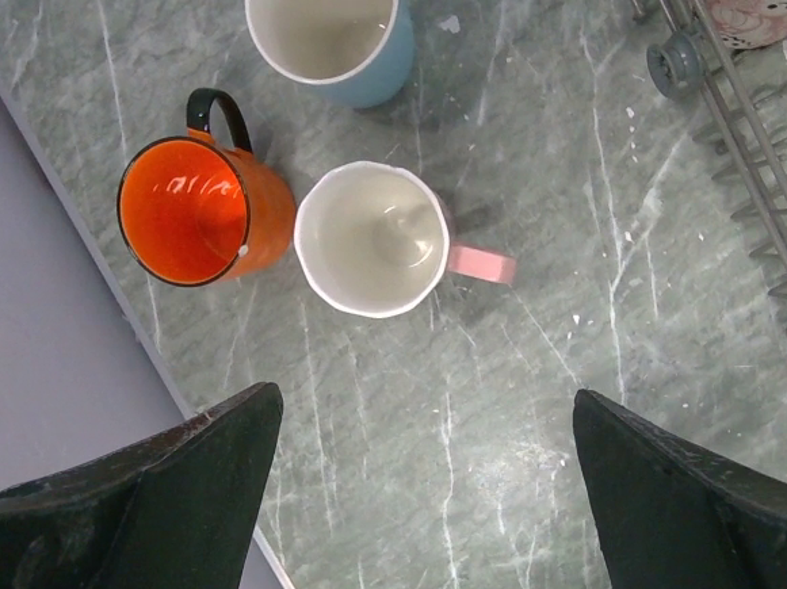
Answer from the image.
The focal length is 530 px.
Operator: Turned a quarter turn counterclockwise, would the orange-red mug seen at 206,215 sit above the pink mug seen at 374,247 in the picture?
Robot: No
Operator: If you trim the photo inward from its left edge, which gets cut off first, the orange-red mug seen at 206,215 or the pink mug seen at 374,247?
Robot: The orange-red mug
